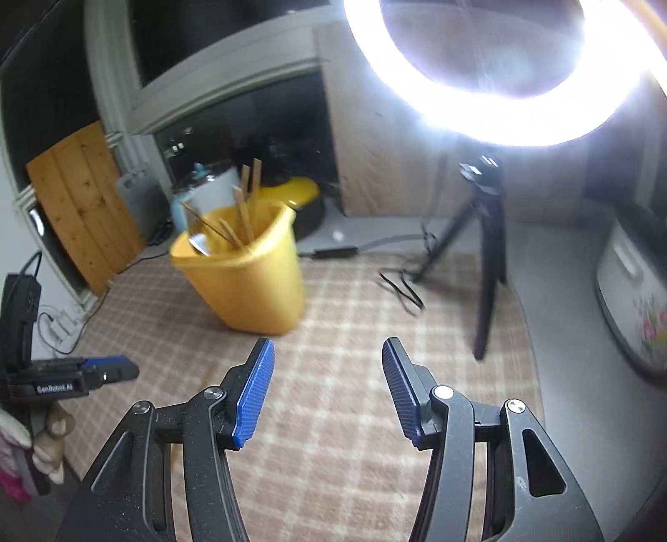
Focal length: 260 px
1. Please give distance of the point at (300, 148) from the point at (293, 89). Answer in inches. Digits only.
6.1
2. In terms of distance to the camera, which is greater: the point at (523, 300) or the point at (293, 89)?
point at (293, 89)
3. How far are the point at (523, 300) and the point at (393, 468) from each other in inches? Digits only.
10.8
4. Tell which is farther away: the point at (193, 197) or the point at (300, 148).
point at (300, 148)
